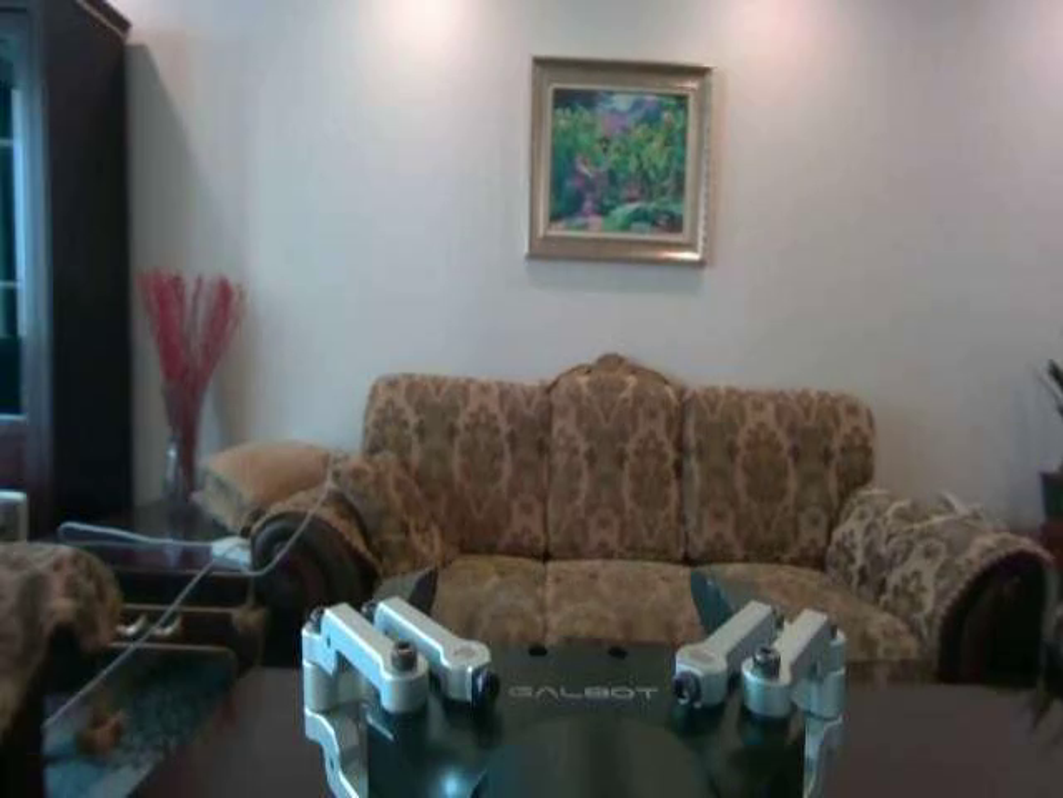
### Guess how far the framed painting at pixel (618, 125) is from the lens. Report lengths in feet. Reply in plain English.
Around 8 ft.

